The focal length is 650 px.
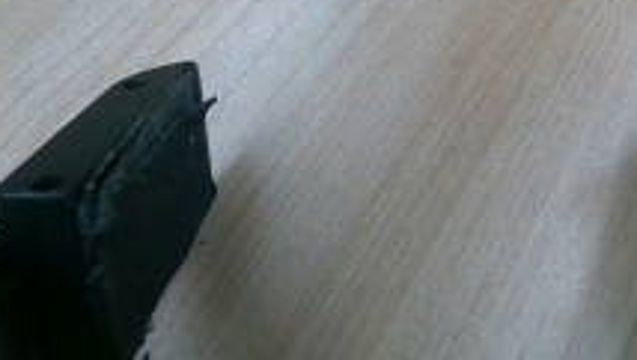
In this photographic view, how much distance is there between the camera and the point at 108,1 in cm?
12.1

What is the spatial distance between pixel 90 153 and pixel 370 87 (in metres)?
0.05

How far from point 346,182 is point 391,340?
0.03 m

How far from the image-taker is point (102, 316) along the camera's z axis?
0.07m

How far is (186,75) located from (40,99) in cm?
4.0

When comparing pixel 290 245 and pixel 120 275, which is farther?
pixel 290 245

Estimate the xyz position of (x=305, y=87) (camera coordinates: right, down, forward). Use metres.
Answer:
(-0.002, -0.016, 0.112)

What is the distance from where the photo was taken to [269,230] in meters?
0.10

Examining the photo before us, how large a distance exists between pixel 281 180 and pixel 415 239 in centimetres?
2.4

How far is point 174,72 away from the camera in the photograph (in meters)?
0.09

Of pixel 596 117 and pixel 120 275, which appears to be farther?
pixel 596 117

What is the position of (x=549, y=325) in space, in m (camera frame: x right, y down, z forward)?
(0.035, 0.022, 0.095)

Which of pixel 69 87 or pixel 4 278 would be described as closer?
pixel 4 278

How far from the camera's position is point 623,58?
10.7 cm

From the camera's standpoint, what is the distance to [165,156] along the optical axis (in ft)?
0.27

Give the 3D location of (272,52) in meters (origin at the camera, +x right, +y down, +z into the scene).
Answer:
(-0.008, -0.023, 0.114)

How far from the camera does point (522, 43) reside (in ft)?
0.36

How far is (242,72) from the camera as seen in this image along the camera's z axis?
11.4 centimetres

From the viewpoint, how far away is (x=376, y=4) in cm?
11.5

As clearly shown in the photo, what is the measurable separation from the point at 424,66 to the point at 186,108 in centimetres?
4.3

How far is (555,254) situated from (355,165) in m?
0.04
